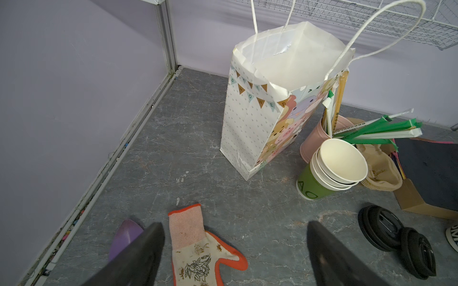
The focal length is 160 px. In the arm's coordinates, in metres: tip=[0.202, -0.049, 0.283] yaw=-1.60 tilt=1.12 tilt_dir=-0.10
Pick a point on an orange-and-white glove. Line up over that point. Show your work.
Orange-and-white glove: at (199, 250)
Going straight down, the gripper lands at: (211, 257)
Gap right in the image ≈ -0.023 m
Gap up in the image ≈ 0.009 m
Image right, in the arm's axes = (cos(yaw), sin(yaw)) = (cos(-1.60), sin(-1.60)) = (-0.029, -1.000)
Image up, in the arm's axes = (-sin(yaw), cos(yaw)) = (1.000, -0.029)
Move = gap right × image right + gap up × image up = -0.023 × (-0.029, -1.000) + 0.009 × (1.000, -0.029) = (0.010, 0.023) m
Target = tip + move = (0.202, -0.049) + (0.010, 0.023) = (0.212, -0.026) m
Length of the move = √(0.010² + 0.023²) = 0.025 m
Lined up before moving (within 0.02 m)? 0.025 ≥ 0.02, so no
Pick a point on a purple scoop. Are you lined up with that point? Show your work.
Purple scoop: at (129, 230)
Going straight down, the gripper lands at: (211, 257)
Gap right in the image ≈ -0.161 m
Gap up in the image ≈ 0.040 m
Image right, in the arm's axes = (cos(yaw), sin(yaw)) = (cos(-1.60), sin(-1.60)) = (-0.029, -1.000)
Image up, in the arm's axes = (-sin(yaw), cos(yaw)) = (1.000, -0.029)
Move = gap right × image right + gap up × image up = -0.161 × (-0.029, -1.000) + 0.040 × (1.000, -0.029) = (0.045, 0.160) m
Target = tip + move = (0.202, -0.049) + (0.045, 0.160) = (0.247, 0.111) m
Length of the move = √(0.045² + 0.160²) = 0.166 m
Lined up (within 0.02 m)? 0.166 ≥ 0.02, so no
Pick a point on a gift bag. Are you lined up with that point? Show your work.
Gift bag: at (290, 63)
Going straight down, the gripper lands at: (211, 257)
Gap right in the image ≈ 0.159 m
Gap up in the image ≈ 0.360 m
Image right, in the arm's axes = (cos(yaw), sin(yaw)) = (cos(-1.60), sin(-1.60)) = (-0.029, -1.000)
Image up, in the arm's axes = (-sin(yaw), cos(yaw)) = (1.000, -0.029)
Move = gap right × image right + gap up × image up = 0.159 × (-0.029, -1.000) + 0.360 × (1.000, -0.029) = (0.355, -0.169) m
Target = tip + move = (0.202, -0.049) + (0.355, -0.169) = (0.557, -0.218) m
Length of the move = √(0.355² + (-0.169)²) = 0.393 m
Lined up (within 0.02 m)? 0.393 ≥ 0.02, so no
